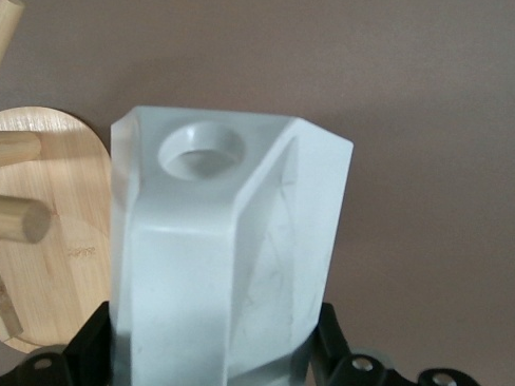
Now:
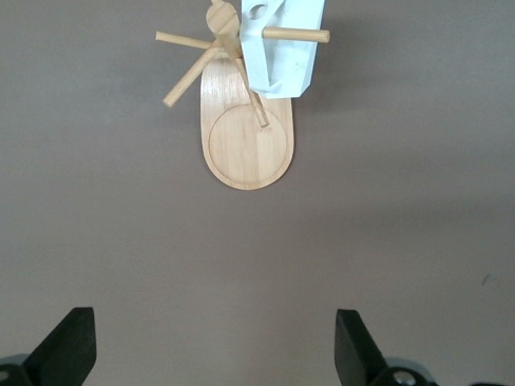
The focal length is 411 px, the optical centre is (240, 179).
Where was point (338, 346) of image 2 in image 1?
on the gripper
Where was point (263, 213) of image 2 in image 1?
hidden
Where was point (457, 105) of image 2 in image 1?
[372, 176]
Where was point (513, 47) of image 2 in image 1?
[432, 89]
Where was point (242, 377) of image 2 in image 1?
out of view
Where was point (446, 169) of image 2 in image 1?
[368, 267]
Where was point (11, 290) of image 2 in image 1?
out of view
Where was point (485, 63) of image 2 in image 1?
[401, 113]
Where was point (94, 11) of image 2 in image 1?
out of view
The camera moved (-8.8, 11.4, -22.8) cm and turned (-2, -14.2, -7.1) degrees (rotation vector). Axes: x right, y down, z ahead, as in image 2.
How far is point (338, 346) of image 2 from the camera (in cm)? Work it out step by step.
Match in image 1: it moves with the camera, so can't triangulate
Depth ≈ 14.9 cm
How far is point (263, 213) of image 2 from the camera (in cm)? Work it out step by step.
Match in image 1: hidden, so can't triangulate
Depth ≈ 63.8 cm
